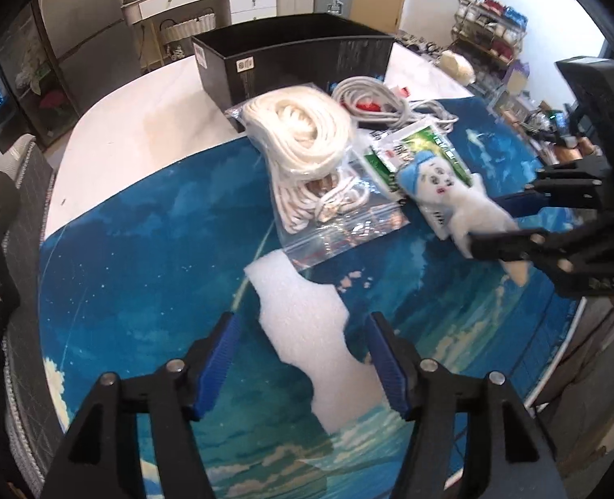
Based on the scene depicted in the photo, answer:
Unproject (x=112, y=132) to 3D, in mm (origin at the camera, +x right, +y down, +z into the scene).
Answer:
(-216, -132, 190)

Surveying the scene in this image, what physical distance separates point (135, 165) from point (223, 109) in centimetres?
9.0

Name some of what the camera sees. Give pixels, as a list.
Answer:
- bagged white rope coil (304,132)

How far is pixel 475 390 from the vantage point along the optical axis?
0.061 metres

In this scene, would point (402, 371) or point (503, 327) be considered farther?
point (503, 327)

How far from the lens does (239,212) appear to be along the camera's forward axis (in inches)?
5.83

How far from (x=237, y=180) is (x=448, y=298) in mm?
155

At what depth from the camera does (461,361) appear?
0.378 feet

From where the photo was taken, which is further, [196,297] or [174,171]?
[174,171]

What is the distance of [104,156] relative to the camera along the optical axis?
0.173 meters

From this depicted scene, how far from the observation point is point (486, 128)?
0.217 metres

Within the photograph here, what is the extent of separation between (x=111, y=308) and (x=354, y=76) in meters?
0.247

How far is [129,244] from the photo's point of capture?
0.135m

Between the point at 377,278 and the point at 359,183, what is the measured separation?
57 millimetres

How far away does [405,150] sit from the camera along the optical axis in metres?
0.146

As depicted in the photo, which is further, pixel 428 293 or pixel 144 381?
pixel 428 293

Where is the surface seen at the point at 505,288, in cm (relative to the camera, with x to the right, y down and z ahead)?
(14.4, 2.7, 13.6)

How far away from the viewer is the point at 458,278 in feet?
0.450
